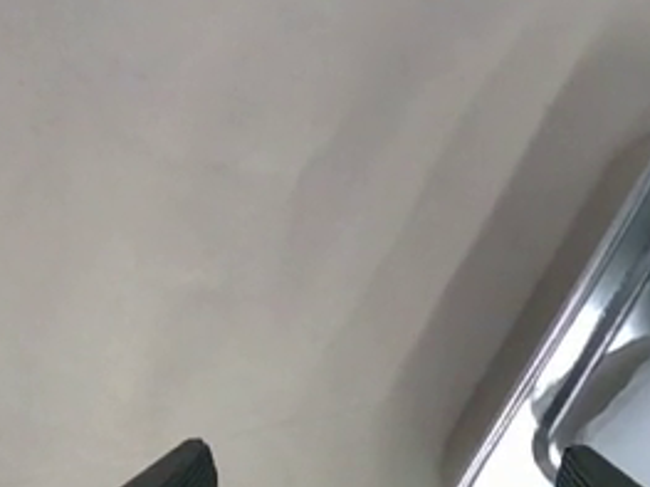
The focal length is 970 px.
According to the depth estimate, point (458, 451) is 30.4 centimeters from the camera.
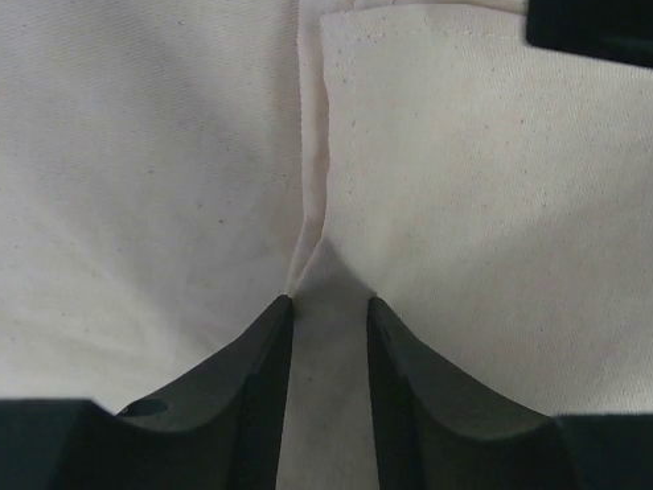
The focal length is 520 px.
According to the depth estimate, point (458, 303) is 15.3 centimeters from the camera.
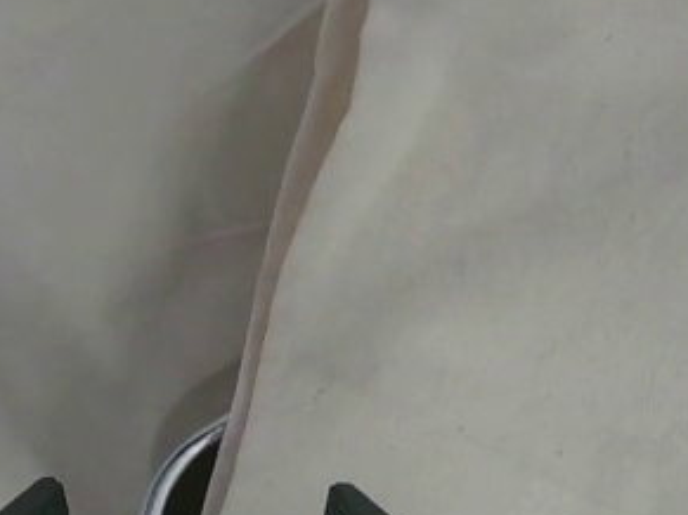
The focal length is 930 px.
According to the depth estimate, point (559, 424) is 21.5 centimeters from the camera.
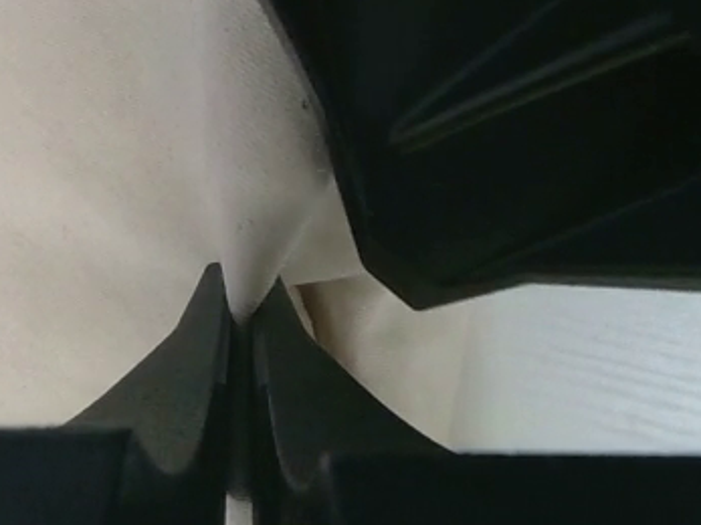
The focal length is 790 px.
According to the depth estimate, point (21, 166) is 18.9 centimeters from the camera.
